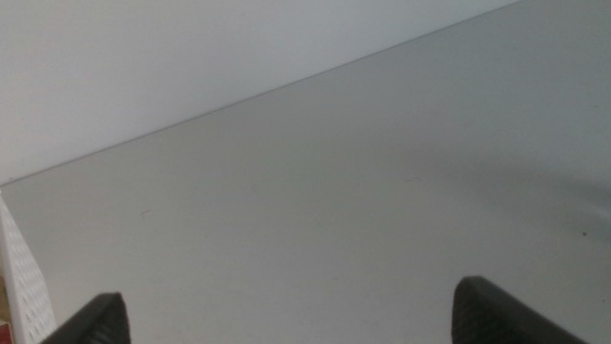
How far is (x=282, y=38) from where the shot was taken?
0.670m

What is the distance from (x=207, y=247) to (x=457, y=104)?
33.1 centimetres

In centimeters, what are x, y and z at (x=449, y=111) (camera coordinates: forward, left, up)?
(65.9, -16.4, 6.9)

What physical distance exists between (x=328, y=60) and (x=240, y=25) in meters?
0.138

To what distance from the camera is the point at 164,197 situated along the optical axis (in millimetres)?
595

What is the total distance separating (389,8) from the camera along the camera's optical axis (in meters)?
0.714

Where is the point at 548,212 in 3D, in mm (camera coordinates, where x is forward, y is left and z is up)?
(543, -226, -38)

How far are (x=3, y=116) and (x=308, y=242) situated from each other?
340 millimetres

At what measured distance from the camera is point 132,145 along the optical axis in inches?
26.03

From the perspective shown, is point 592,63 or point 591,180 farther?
point 592,63

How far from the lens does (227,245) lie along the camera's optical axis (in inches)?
21.37

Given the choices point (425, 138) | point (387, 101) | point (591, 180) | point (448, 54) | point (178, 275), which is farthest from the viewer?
point (448, 54)

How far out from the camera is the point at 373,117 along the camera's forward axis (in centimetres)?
66.3

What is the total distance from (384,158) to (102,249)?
1.000ft

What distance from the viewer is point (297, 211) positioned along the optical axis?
56.8cm

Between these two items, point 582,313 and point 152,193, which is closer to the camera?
point 582,313

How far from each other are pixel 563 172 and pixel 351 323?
271 millimetres

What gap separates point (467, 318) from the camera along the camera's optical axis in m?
0.111

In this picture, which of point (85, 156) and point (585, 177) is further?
point (85, 156)

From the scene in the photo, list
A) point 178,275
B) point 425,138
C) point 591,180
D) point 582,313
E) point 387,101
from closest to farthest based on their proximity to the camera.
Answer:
point 582,313 → point 178,275 → point 591,180 → point 425,138 → point 387,101

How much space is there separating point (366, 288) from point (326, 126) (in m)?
0.225

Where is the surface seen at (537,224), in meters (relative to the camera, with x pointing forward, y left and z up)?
(0.534, -0.212, -0.048)

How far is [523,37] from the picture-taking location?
2.463ft
